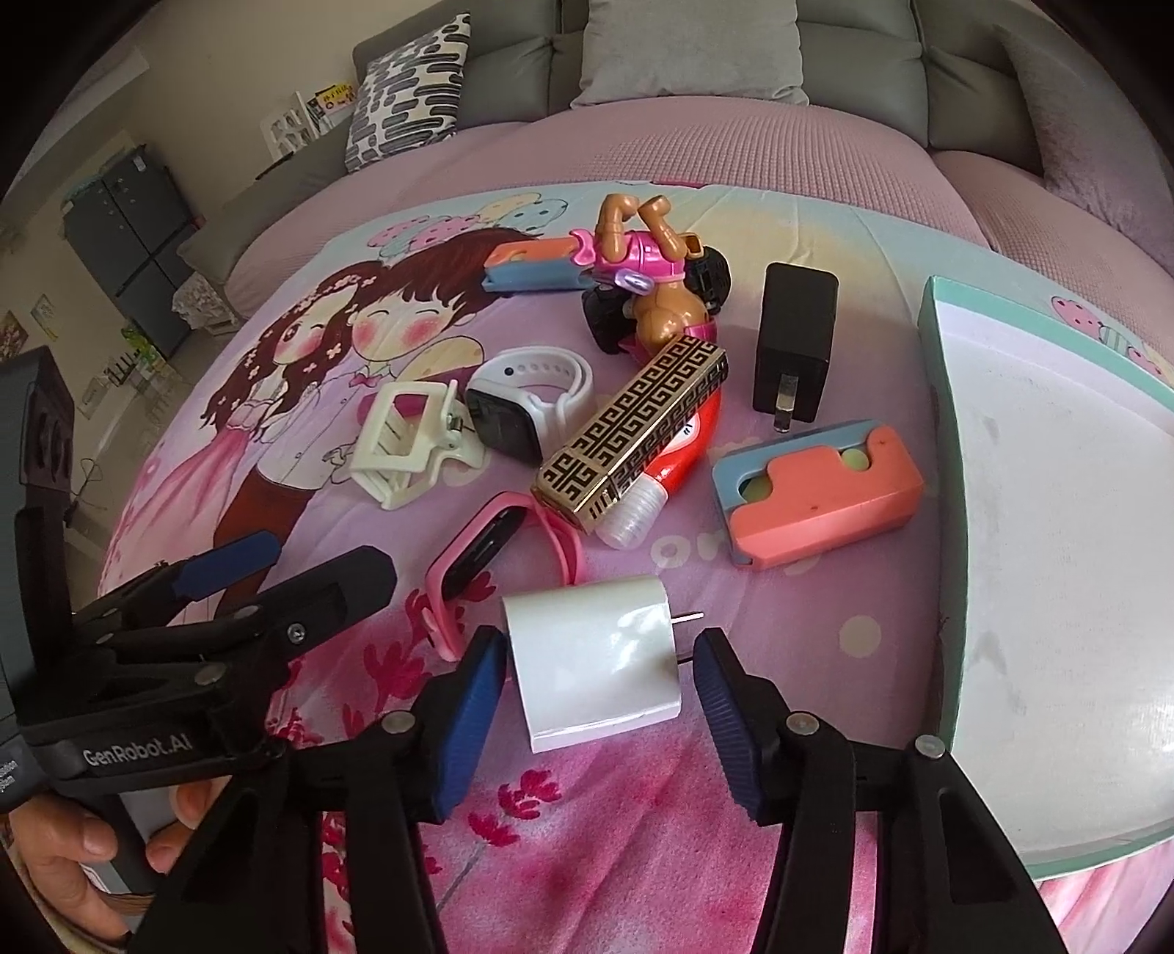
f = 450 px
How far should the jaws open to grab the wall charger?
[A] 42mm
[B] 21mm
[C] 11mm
[A]
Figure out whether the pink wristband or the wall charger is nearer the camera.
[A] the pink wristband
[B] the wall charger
[B]
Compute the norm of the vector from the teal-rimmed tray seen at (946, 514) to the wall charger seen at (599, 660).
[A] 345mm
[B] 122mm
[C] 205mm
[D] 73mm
[B]
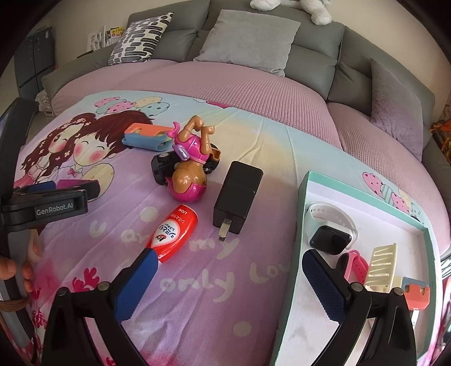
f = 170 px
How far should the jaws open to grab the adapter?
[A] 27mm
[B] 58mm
[A]
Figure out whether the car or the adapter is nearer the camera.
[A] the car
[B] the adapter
[B]
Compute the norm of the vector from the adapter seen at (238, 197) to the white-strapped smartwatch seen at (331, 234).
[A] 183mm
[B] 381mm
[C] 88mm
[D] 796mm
[C]
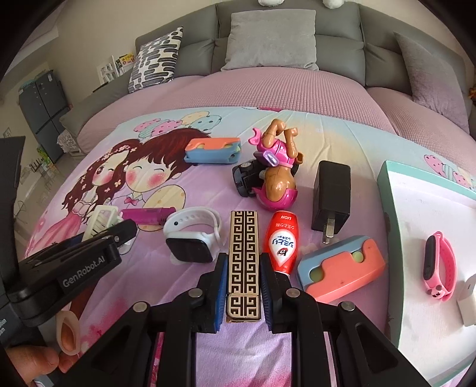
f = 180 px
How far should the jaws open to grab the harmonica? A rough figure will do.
18mm
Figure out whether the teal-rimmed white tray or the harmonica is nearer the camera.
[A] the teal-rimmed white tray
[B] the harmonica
[B]
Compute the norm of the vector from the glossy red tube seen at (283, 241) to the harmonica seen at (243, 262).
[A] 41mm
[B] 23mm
[A]
